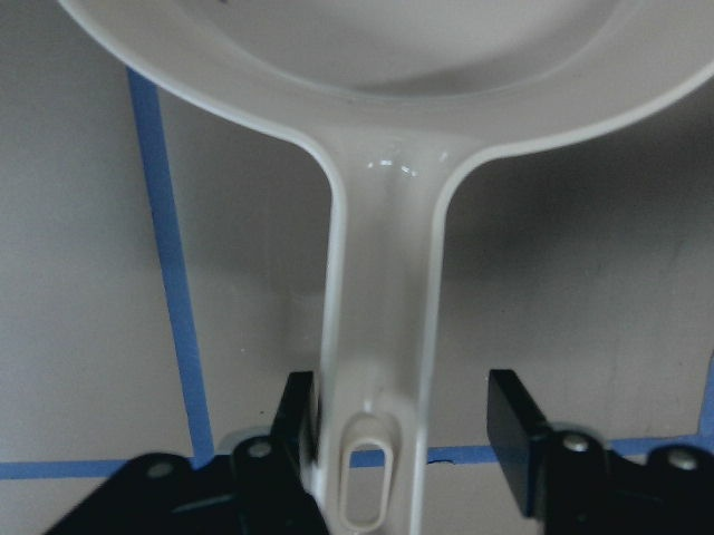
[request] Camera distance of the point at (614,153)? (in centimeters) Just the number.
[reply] 20.0
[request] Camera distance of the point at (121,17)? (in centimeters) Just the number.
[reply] 14.4
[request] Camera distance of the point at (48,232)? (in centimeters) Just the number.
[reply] 20.6
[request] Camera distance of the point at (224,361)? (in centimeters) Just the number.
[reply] 22.6
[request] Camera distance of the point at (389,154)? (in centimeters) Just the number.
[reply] 15.1
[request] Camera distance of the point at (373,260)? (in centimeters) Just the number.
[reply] 15.2
